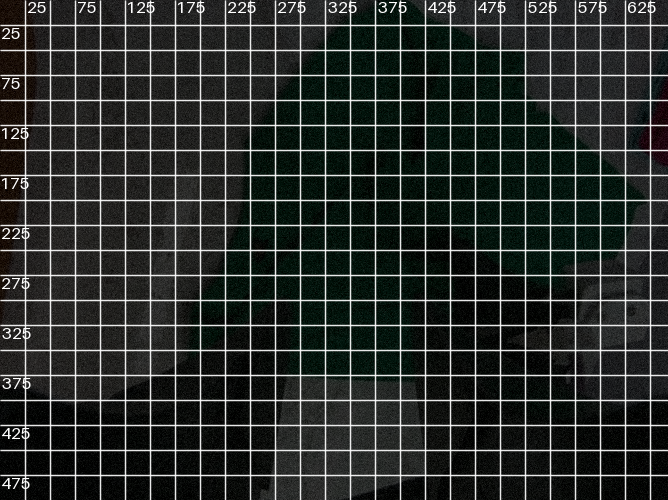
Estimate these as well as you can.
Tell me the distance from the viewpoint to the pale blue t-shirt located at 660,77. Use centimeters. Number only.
56.1
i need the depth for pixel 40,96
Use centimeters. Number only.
23.9
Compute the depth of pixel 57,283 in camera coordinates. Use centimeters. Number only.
27.5
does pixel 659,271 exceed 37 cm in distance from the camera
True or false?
True
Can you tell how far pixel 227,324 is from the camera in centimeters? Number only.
33.6
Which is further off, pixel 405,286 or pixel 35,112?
pixel 405,286
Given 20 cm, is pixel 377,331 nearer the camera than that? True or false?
False
